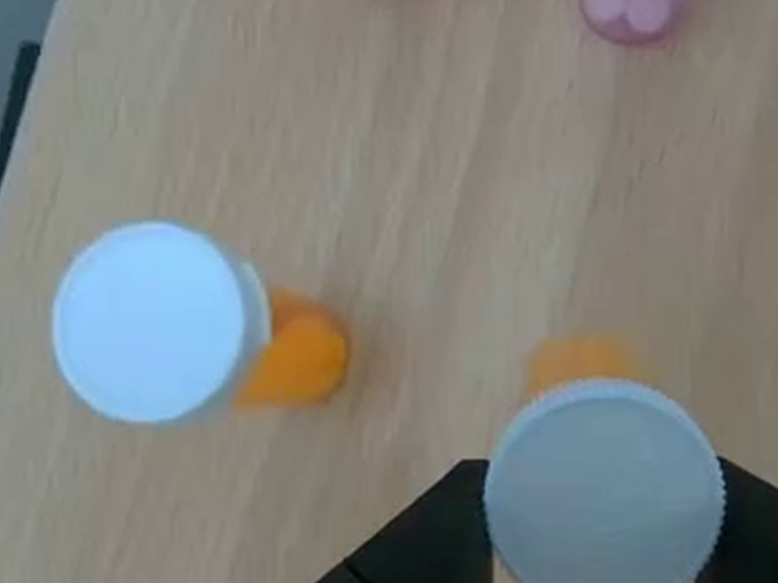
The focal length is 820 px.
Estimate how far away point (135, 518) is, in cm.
16.5
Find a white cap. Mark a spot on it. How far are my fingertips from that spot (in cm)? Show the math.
Where the fingertips would meet: at (589, 499), depth ≈ 11.0 cm
White cap: at (602, 485), depth ≈ 9.7 cm
Ahead = object depth − fingertip depth = 9.7 − 11.0 = -1.3 cm
Right of the fingertips ≈ 0.0 cm
Down from the fingertips ≈ -0.4 cm
Distance = √(ahead² + right² + down²) = √((-1.3)² + 0.0² + (-0.4)²) = 1.4 cm
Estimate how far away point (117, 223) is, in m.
0.17
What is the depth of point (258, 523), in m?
0.16
